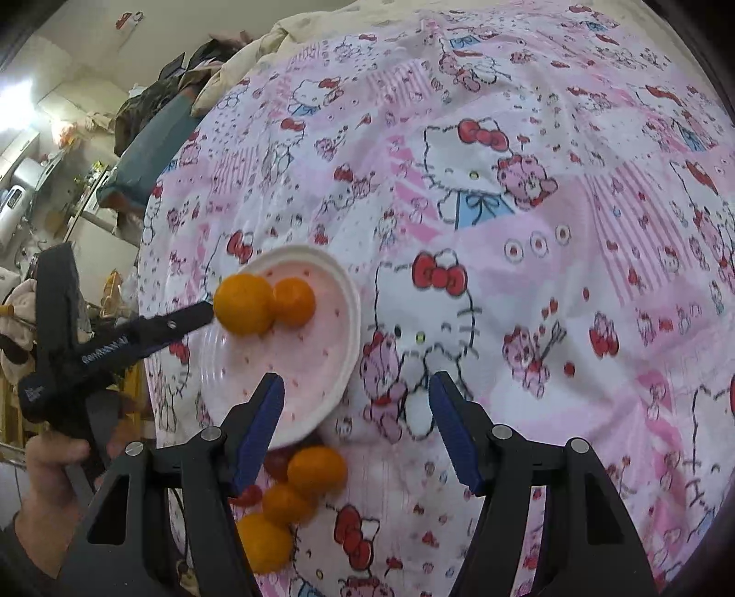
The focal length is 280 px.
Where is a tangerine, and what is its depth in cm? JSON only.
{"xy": [292, 302], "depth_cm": 24.6}
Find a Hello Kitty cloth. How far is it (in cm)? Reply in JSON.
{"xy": [528, 275], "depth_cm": 17.5}
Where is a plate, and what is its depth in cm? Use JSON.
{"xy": [351, 340], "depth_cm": 21.3}
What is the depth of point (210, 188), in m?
0.420
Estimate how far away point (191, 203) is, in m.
0.428
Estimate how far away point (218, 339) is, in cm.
29.7
